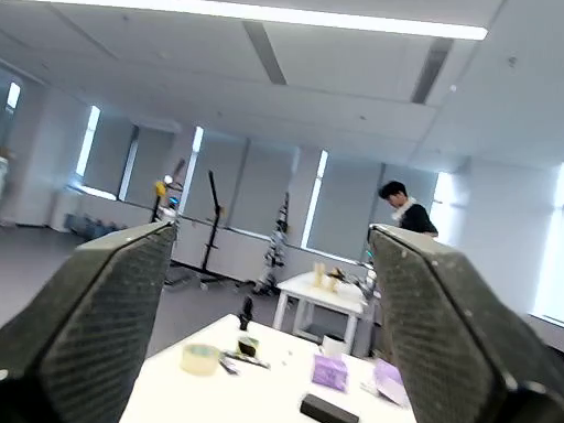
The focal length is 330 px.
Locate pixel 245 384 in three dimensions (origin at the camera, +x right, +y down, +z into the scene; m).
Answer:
(-0.101, 0.475, 0.904)

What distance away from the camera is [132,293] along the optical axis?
0.243ft

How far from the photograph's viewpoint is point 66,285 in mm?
61

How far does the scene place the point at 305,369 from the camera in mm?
1131

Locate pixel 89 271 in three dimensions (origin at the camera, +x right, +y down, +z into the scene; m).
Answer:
(-0.037, 0.012, 0.064)

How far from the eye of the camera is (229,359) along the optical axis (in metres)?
1.009

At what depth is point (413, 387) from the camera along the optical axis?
0.233 ft

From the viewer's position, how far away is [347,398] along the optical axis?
1007mm

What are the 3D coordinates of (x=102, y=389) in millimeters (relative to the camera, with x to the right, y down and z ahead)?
(-34, 33, 62)

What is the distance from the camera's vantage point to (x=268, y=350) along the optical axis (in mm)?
1192

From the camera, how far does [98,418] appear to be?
61 millimetres

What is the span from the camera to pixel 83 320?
5.8 centimetres
